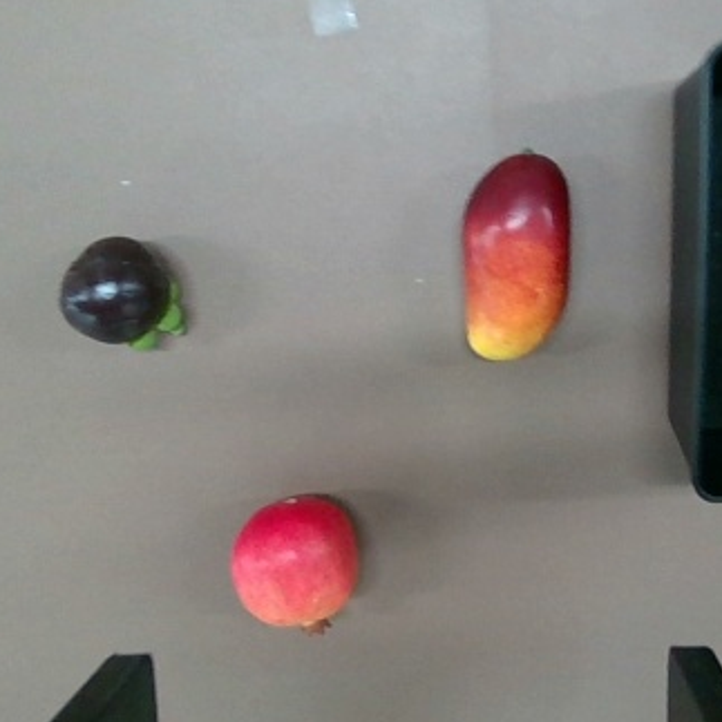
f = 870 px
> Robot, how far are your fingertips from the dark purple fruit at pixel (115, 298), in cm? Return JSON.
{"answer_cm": 39}
